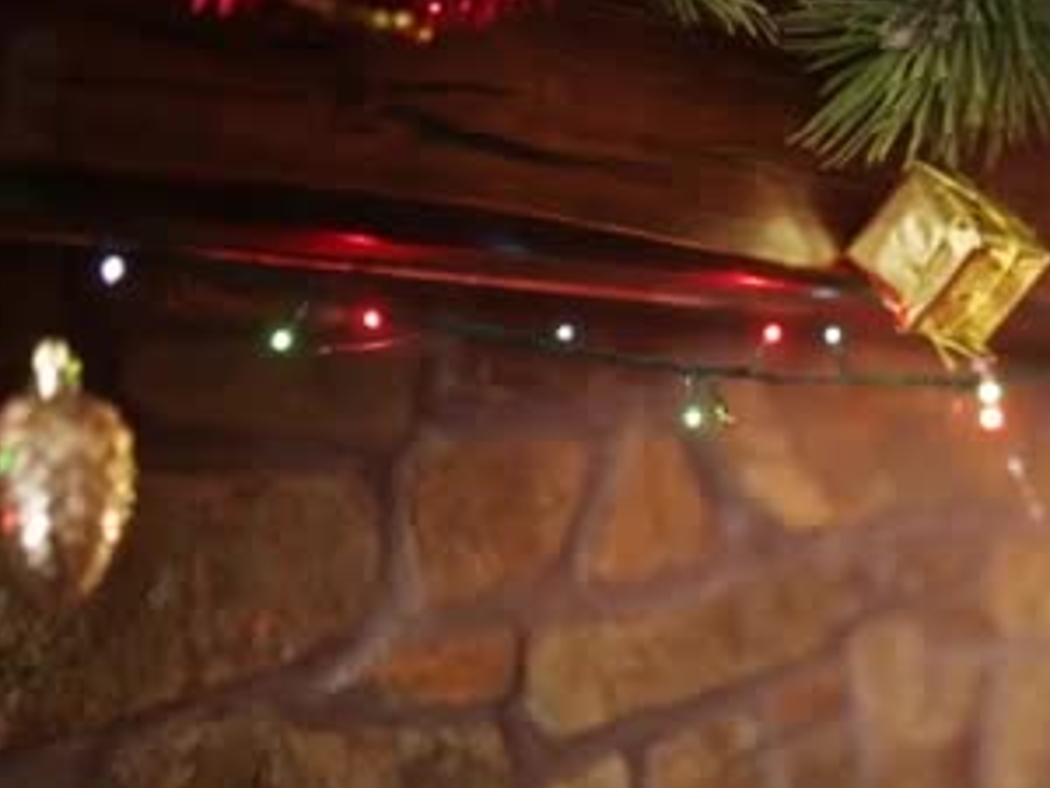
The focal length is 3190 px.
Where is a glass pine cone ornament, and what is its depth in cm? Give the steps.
Pixel: (61, 478)
Edge pixels: (50, 341), (68, 600)
Apparent span = sqrt((68 - 50)**2 + (600 - 341)**2) = 260 px
True span ~ 9.8 cm
Distance = focal length * true span / apparent span = 3190 * 9.8 / 260 = 120.2 cm
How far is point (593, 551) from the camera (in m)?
1.646
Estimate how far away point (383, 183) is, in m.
1.317
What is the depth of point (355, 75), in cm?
129.9
